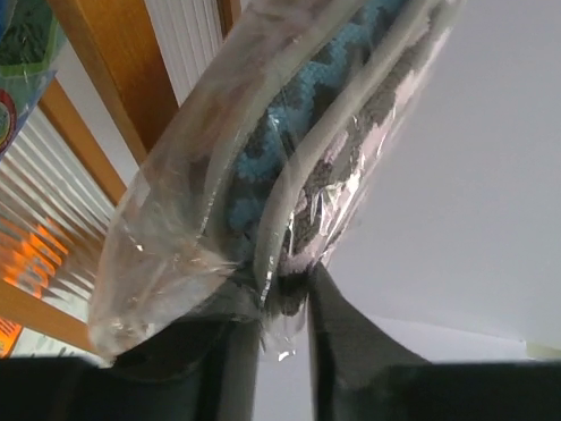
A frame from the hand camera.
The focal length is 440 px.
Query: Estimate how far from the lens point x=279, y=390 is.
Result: 107.2 centimetres
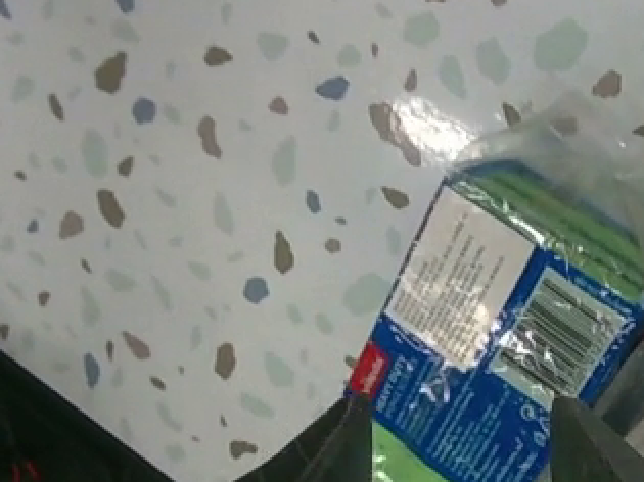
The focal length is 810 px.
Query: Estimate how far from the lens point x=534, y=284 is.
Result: 23.5 centimetres
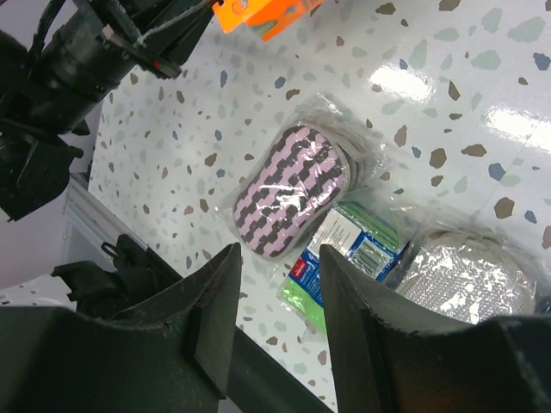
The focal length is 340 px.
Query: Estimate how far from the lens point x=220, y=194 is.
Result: 47.1 centimetres
